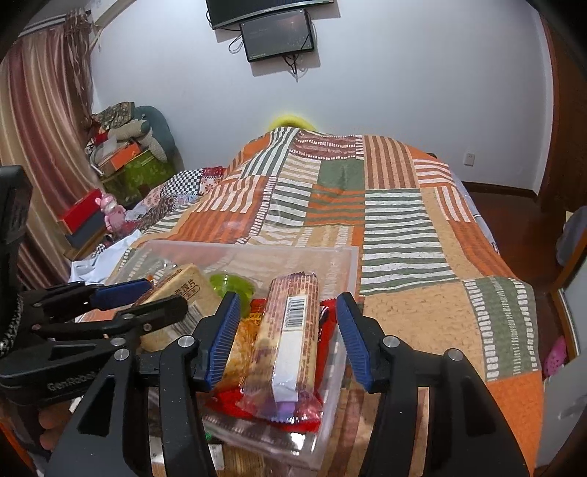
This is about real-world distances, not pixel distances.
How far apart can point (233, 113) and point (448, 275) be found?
59.71 inches

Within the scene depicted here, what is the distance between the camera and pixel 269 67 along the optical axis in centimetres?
106.0

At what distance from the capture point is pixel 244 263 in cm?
21.7

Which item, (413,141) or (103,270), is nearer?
(103,270)

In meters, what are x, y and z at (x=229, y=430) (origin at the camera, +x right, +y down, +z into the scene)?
(-0.043, 0.141, 0.124)

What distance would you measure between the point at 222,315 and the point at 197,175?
985mm

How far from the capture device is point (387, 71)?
935 mm

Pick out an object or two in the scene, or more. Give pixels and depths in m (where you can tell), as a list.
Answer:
- patchwork quilt (396, 228): 0.355 m
- red packet (327, 323): 0.174 m
- green jelly cup (231, 288)
- long biscuit roll (290, 330): 0.149 m
- clear plastic box (239, 250)

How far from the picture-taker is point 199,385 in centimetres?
6.1

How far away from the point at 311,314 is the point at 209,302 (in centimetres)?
8.6

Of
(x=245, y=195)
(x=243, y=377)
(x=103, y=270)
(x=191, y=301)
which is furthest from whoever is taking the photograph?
(x=103, y=270)

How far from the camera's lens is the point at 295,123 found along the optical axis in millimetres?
1282

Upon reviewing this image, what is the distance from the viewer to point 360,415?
0.13 meters

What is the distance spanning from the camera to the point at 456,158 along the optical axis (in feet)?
3.84

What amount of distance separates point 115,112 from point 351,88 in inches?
70.93

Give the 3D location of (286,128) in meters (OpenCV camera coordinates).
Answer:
(-0.002, -0.356, 0.640)

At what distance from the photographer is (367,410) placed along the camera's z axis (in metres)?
0.13

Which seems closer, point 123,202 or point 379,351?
point 379,351
